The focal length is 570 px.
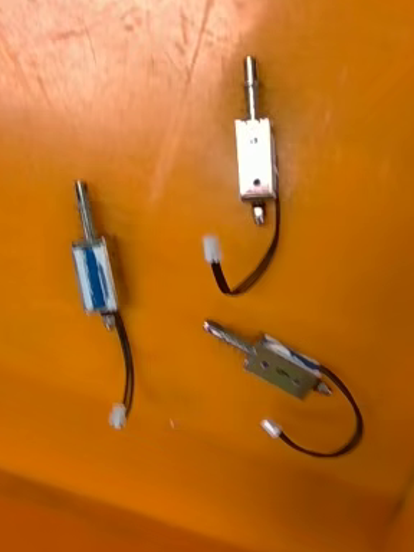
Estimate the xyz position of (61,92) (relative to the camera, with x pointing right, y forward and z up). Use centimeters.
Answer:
(-5.9, 23.7, 7.3)

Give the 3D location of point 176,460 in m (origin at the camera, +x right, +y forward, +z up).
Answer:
(-0.015, 0.265, -0.089)

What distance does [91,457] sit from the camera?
270 millimetres

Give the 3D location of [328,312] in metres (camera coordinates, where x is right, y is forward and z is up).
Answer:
(0.052, 0.241, -0.016)

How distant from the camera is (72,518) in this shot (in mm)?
262

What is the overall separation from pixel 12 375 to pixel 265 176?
15.0 centimetres

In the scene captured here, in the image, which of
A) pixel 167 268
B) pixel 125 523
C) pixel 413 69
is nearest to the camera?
pixel 413 69

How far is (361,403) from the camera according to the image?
0.813 feet

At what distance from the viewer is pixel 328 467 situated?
10.10 inches

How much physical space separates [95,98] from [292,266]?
0.345ft

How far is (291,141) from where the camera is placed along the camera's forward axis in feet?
0.752

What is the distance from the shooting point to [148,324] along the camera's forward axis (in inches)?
9.94

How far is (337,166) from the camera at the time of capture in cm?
22.9

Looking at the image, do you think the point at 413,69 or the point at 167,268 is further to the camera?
the point at 167,268

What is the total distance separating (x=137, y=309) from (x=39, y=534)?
11.1cm

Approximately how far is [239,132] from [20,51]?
0.095 metres

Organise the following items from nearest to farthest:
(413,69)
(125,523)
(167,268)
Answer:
1. (413,69)
2. (167,268)
3. (125,523)

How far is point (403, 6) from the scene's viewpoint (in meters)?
0.215

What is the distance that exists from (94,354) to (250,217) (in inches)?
3.72

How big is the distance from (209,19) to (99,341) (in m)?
0.141

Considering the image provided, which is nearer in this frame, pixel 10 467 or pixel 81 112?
pixel 81 112

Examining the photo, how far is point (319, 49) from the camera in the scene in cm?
22.1

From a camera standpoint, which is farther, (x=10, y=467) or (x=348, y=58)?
(x=10, y=467)
